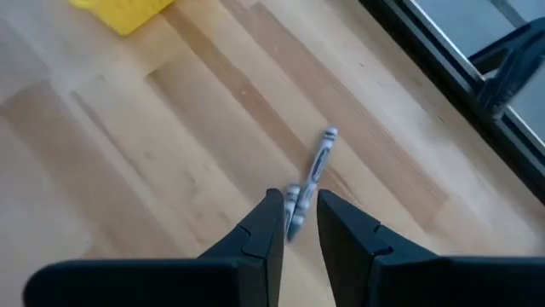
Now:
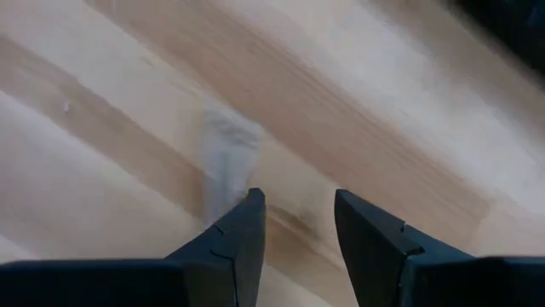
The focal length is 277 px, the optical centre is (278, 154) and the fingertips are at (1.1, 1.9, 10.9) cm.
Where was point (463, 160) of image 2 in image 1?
[433, 168]
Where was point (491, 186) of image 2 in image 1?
[448, 186]
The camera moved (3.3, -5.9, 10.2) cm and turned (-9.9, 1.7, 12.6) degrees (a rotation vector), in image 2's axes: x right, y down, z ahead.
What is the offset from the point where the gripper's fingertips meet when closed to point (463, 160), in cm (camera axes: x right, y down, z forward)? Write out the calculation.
Match in image 1: (433, 168)
Lens distortion: small
With the camera's turn undone = (433, 168) rotated by (9.9, -1.7, -12.6) degrees = (419, 87)
Shift in y = 87 - 160 = -73 px
Pixels from centre = 87 - 154 = -67 px
Depth = (focal length * move down - pixels from centre * move ahead) / shift = (277 * (-5.9) - (-67) * 10.2) / (-73) = (-1634.3 - (-683.4)) / (-73) = -950.9 / (-73) = 13.0 cm
Right of the camera = (x - centre x) * depth / focal length = (463 - 278) * 13.0 / 277 = 8.7 cm
Down from the camera = (y - centre y) * depth / focal length = (160 - 154) * 13.0 / 277 = 0.3 cm
From the fingertips = (right, down, depth) - fingertips = (8.7, 0.3, 13.0) - (1.1, 1.9, 10.9) = (7.6, -1.6, 2.1) cm
Would the fingertips close on that exact spot? no
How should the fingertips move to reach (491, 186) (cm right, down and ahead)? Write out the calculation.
Match in image 1: (448, 186)
Lens distortion: small
With the camera's turn undone = (448, 186) rotated by (9.9, -1.7, -12.6) degrees = (436, 102)
Shift in y = 102 - 186 = -84 px
Pixels from centre = 102 - 154 = -52 px
Depth = (focal length * move down - pixels from centre * move ahead) / shift = (277 * (-5.9) - (-52) * 10.2) / (-84) = (-1634.3 - (-530.4)) / (-84) = -1103.9 / (-84) = 13.1 cm
Right of the camera = (x - centre x) * depth / focal length = (491 - 278) * 13.1 / 277 = 10.1 cm
Down from the camera = (y - centre y) * depth / focal length = (186 - 154) * 13.1 / 277 = 1.5 cm
From the fingertips = (right, down, depth) - fingertips = (10.1, 1.5, 13.1) - (1.1, 1.9, 10.9) = (9.0, -0.4, 2.2) cm
Would the fingertips close on that exact spot? no
